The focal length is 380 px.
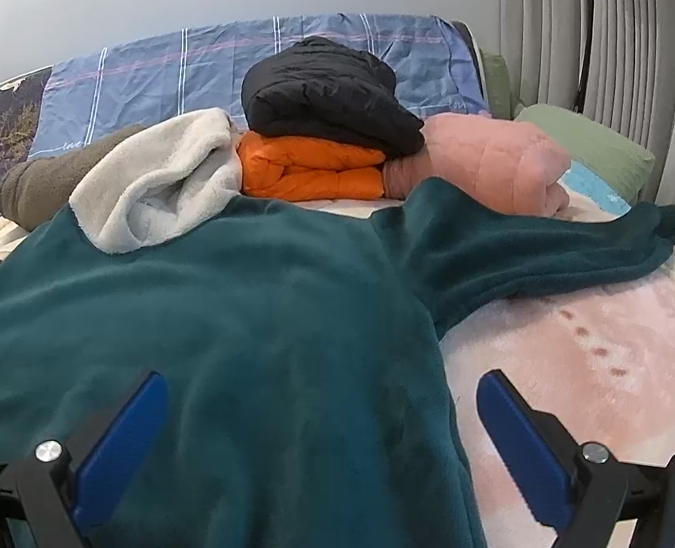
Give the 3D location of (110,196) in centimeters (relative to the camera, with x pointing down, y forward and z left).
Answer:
(-9.4, 39.2, 27.6)

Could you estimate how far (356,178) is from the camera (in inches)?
19.73

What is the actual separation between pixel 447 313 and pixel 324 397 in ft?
0.343

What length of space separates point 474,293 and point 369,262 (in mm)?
90

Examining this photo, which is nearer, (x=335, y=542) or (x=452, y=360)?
(x=335, y=542)

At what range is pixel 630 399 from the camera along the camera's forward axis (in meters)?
0.179

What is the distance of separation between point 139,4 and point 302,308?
4.428 ft

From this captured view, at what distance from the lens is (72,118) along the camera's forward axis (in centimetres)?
90.6

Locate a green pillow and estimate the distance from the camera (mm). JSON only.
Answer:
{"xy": [584, 151], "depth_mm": 757}

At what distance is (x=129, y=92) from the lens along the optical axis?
0.947 meters

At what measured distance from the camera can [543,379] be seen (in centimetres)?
20.7

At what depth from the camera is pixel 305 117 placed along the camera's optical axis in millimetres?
456

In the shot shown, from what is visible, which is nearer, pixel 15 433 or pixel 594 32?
pixel 15 433

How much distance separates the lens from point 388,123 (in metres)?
0.456

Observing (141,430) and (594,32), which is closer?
(141,430)

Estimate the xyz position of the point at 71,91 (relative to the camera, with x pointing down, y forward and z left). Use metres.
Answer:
(-0.610, 0.907, 0.879)

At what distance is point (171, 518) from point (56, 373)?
15.5cm

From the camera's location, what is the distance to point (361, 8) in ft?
3.526
